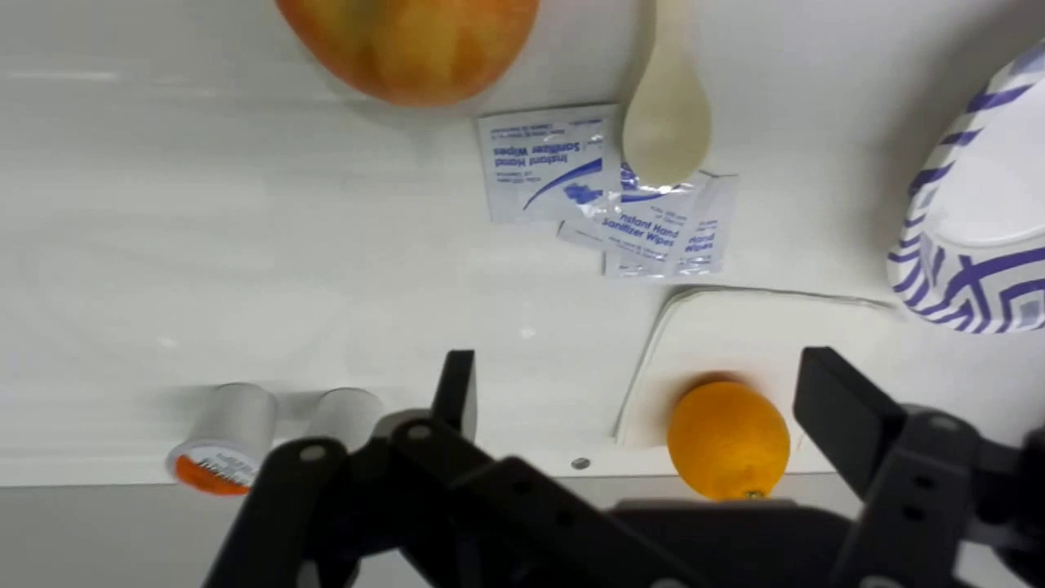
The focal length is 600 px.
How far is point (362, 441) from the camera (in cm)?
30.5
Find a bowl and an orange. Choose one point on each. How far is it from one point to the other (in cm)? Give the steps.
Bowl: at (971, 285), depth ≈ 28.4 cm
Orange: at (727, 441), depth ≈ 30.4 cm
Gap in the image plane ≈ 13.4 cm
Depth gap = 30.4 - 28.4 = 2.0 cm
Distance = √(gap in the image plane² + depth gap²) = √(13.4² + 2.0²) = 13.5 cm
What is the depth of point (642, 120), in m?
0.230
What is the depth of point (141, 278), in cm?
27.8
